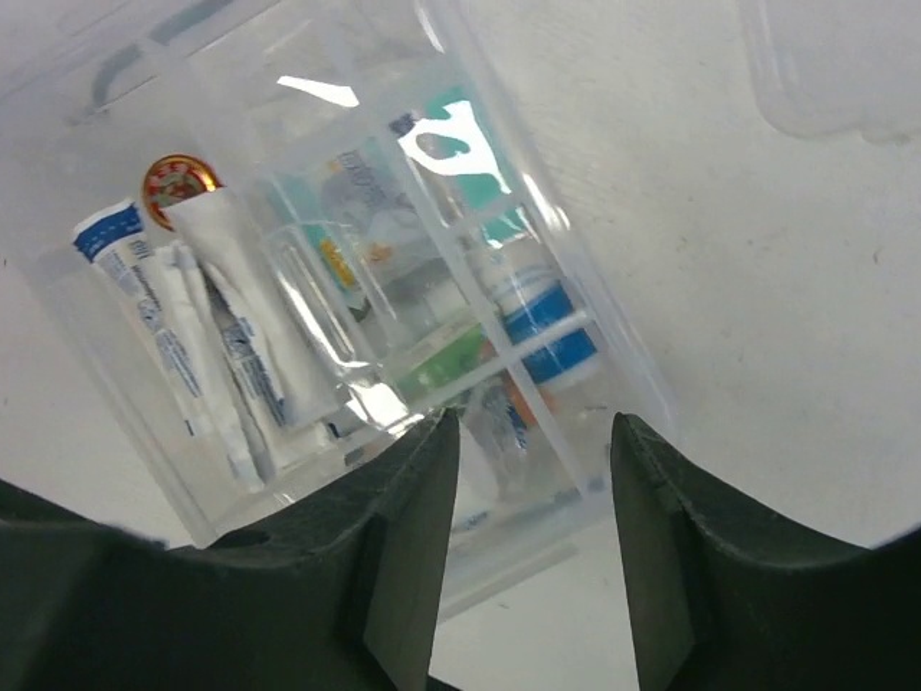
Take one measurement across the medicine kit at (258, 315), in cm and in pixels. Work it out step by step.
Physical span ~ 25.6 cm
Opposite edges: (107, 401), (537, 158)
Apparent span = sqrt((537 - 107)**2 + (401 - 158)**2) = 494 px
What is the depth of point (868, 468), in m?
0.332
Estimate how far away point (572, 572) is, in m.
0.340
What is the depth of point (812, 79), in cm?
30.6
